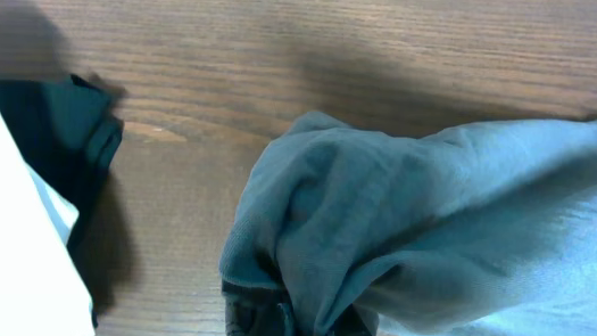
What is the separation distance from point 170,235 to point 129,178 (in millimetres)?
55

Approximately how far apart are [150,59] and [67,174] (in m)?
0.12

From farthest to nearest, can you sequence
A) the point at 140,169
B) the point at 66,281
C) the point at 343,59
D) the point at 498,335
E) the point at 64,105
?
1. the point at 343,59
2. the point at 140,169
3. the point at 64,105
4. the point at 498,335
5. the point at 66,281

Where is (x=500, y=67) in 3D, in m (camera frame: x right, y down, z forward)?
(0.177, -0.087, 0.316)

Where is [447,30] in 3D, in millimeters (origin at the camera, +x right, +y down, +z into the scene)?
(133, -123, 326)

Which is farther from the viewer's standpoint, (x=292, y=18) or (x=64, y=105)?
(x=292, y=18)

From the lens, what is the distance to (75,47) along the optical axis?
12.47 inches

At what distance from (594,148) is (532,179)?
6.4cm

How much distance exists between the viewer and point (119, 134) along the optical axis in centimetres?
29.2

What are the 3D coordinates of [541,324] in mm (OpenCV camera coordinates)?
(162, 104, 237)

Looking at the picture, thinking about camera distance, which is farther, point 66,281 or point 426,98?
point 426,98

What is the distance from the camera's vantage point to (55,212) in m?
0.21

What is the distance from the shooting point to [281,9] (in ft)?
1.08

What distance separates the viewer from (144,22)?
0.33 m

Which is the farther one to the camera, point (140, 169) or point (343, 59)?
point (343, 59)

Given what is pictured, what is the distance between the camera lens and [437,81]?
12.26 inches

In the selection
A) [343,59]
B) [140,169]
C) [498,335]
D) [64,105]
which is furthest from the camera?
[343,59]

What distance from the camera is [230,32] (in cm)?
32.2

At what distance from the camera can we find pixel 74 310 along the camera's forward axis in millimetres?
204

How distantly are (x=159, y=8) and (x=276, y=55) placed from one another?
11.3 centimetres

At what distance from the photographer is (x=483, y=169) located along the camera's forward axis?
263 mm

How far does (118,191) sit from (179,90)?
9.3 cm

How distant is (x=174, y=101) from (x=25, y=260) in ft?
0.50
